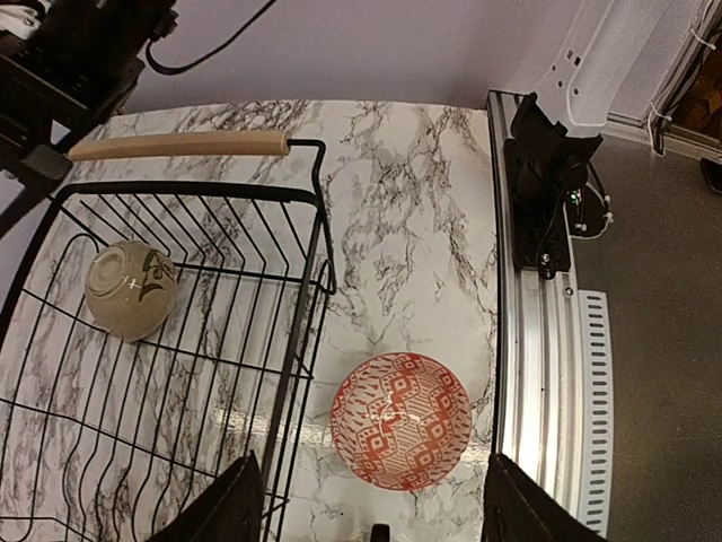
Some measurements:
**Question:** Estimate how far from the lens the spot at pixel (437,106) is.
**Answer:** Approximately 531 mm.

**Question:** What's the distance from my viewpoint to the spot at pixel (463,66)?
**Answer:** Approximately 506 mm.

**Question:** what depth is the spot at pixel (186,392) at
**Answer:** Approximately 369 mm.

**Question:** Which has more distance from the camera: the spot at pixel (614,369) or the spot at pixel (90,86)?
**Answer:** The spot at pixel (614,369).

